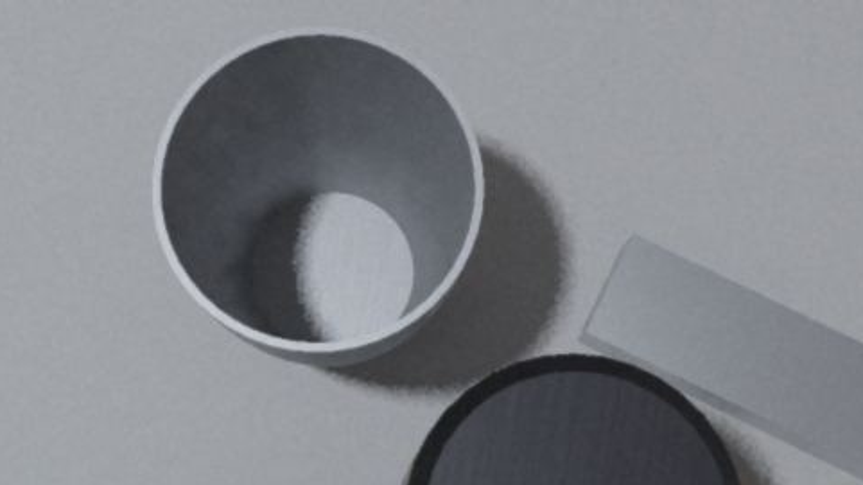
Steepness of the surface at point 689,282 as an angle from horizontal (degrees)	0
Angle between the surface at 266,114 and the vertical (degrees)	4
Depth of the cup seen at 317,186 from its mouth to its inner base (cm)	10.4
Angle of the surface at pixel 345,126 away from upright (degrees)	6
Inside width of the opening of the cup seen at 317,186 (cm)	6.5
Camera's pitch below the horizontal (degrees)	79
